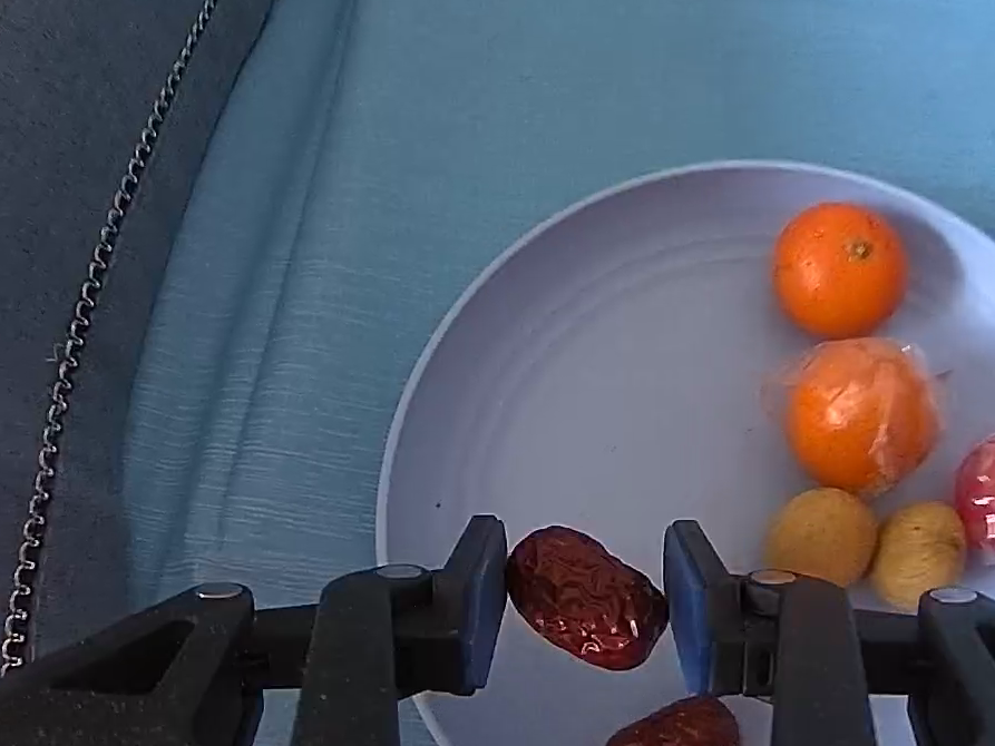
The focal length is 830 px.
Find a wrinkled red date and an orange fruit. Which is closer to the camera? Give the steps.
Wrinkled red date: pixel (573, 591), depth ≈ 13.0 cm
Orange fruit: pixel (839, 254), depth ≈ 21.6 cm
Comparison: 13.0 < 21.6
Closer: wrinkled red date
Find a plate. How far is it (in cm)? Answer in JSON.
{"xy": [592, 390], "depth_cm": 22.1}
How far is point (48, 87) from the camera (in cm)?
18.6
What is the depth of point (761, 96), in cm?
27.9
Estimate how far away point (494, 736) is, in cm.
17.5
